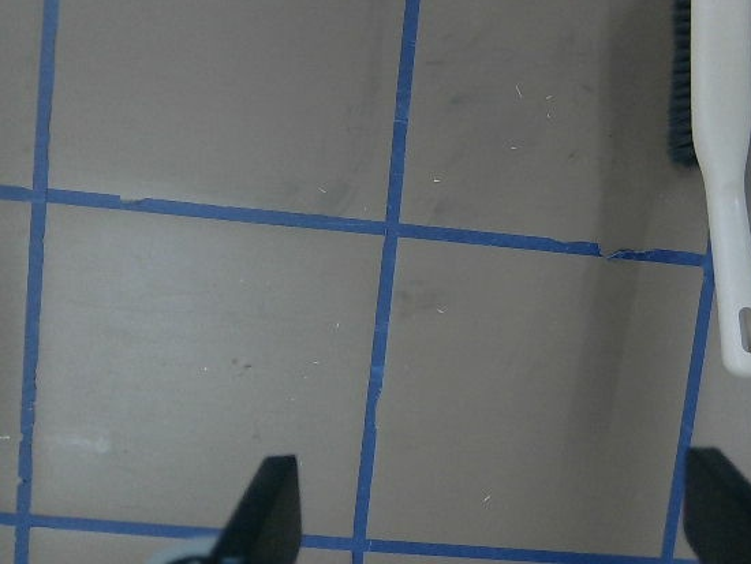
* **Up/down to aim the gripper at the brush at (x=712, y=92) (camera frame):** up
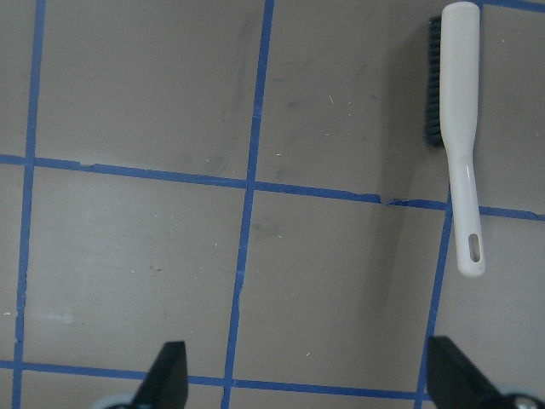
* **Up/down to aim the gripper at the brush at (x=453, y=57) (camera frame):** up
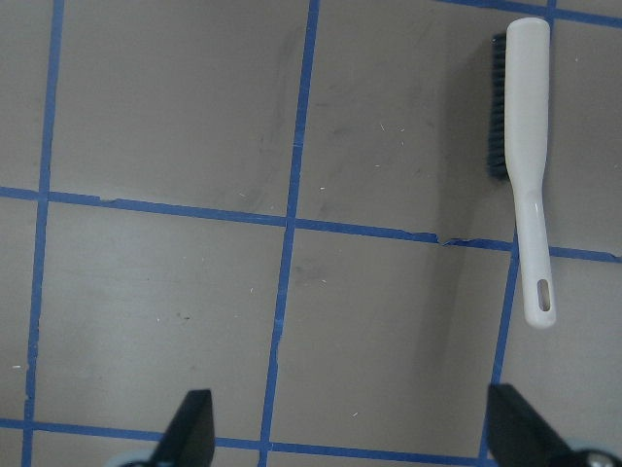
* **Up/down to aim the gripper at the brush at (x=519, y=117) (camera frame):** up
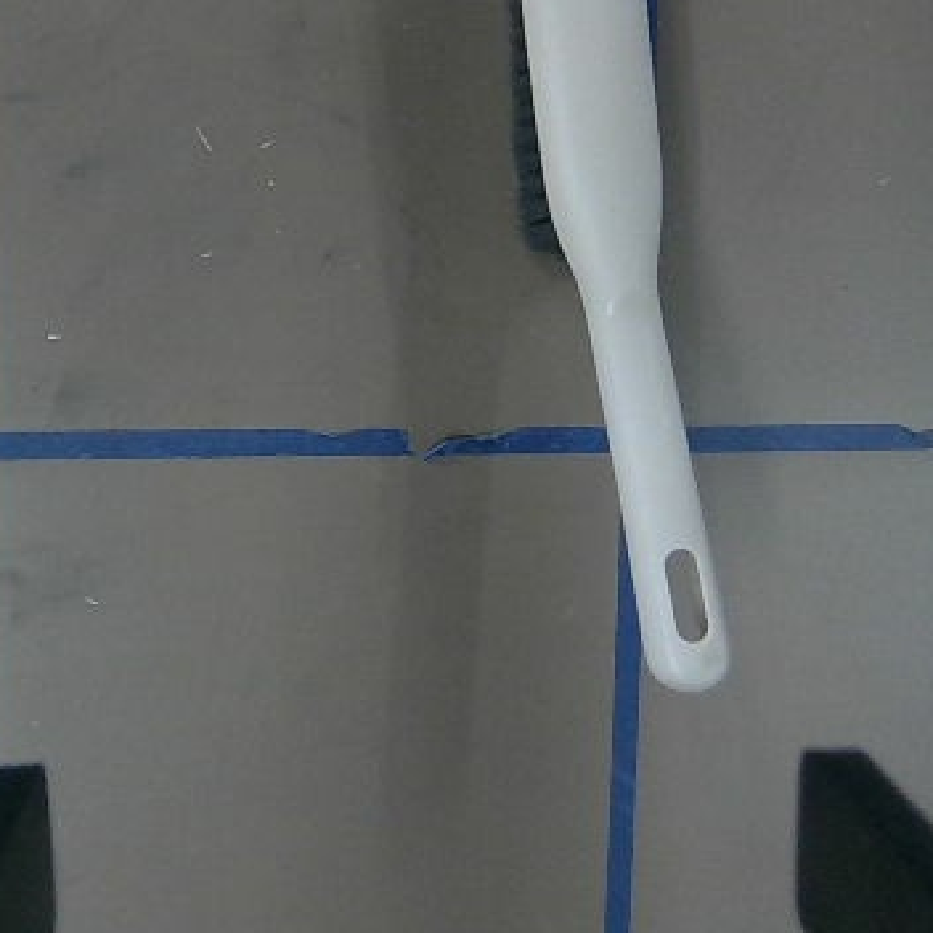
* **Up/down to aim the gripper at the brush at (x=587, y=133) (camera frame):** up
